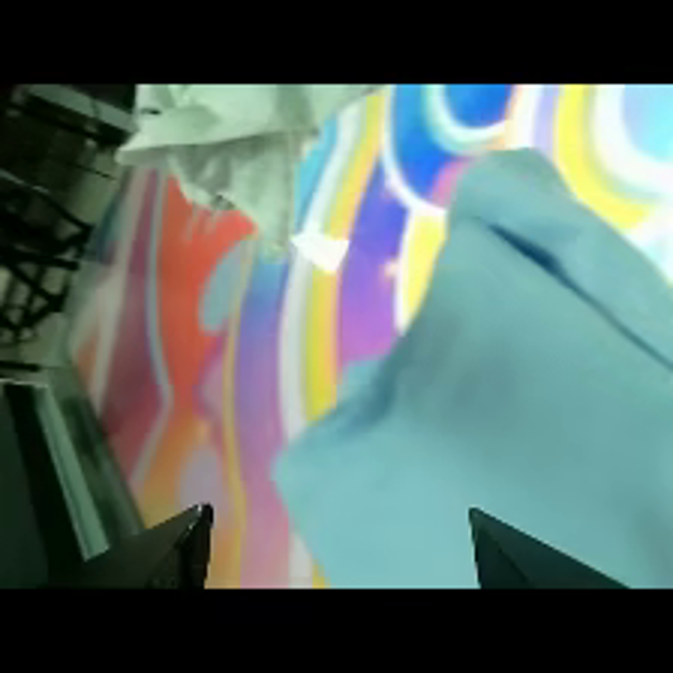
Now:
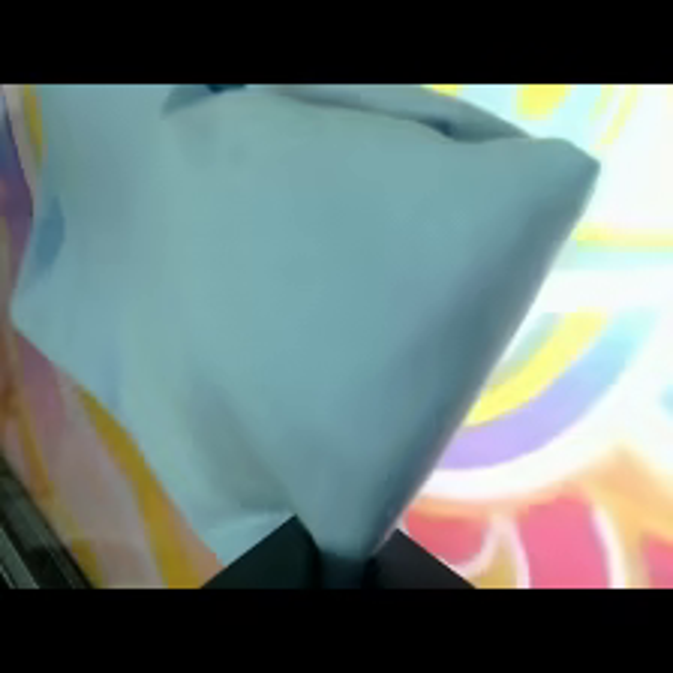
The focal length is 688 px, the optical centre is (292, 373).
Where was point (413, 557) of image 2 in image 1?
on the gripper
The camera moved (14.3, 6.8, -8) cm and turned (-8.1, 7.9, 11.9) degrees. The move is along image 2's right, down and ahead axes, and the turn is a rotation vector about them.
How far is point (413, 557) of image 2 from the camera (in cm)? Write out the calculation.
In image 1: it moves with the camera, so can't triangulate
Estimated depth ≈ 15.3 cm
